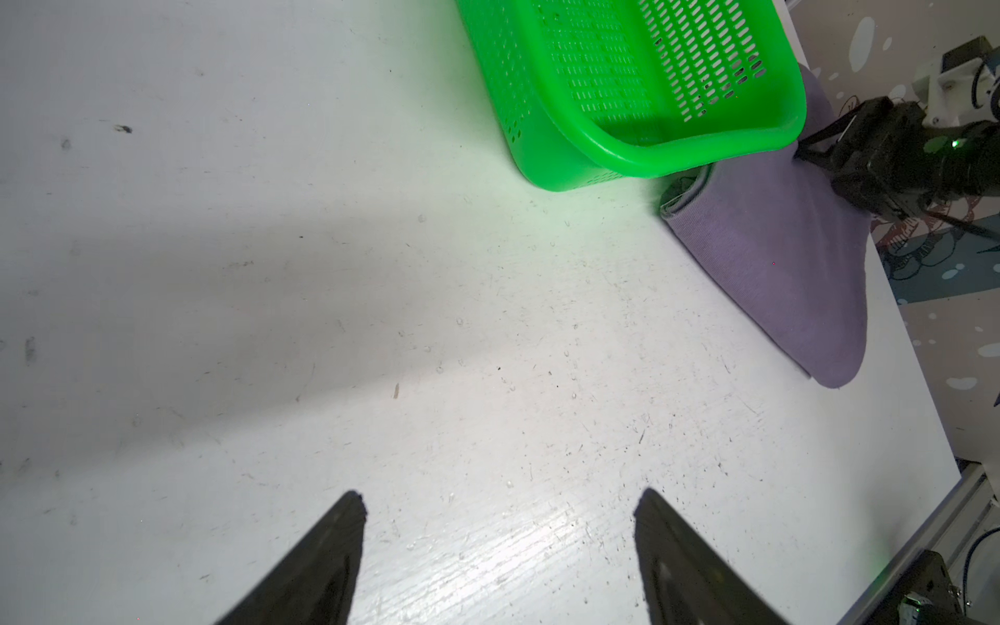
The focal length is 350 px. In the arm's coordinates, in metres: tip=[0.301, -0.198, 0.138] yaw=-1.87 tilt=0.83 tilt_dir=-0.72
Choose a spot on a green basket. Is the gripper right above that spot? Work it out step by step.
Green basket: pixel (675, 157)
Spot straight below the gripper: (412, 454)
Gap right in the picture ≈ 0.121 m
Gap up in the picture ≈ 0.154 m
Picture right, in the arm's axes = (cos(yaw), sin(yaw)) = (cos(-1.87), sin(-1.87)) = (-0.295, -0.956)
Picture up, in the arm's axes = (-sin(yaw), cos(yaw)) = (0.956, -0.295)
Move = gap right × picture right + gap up × picture up = 0.121 × (-0.295, -0.956) + 0.154 × (0.956, -0.295) = (0.112, -0.161) m
New position = tip + move = (0.301, -0.198) + (0.112, -0.161) = (0.413, -0.359) m
Distance to move = √(0.112² + (-0.161)²) = 0.196 m
Lined up (within 0.02 m)? 0.196 ≥ 0.02, so no
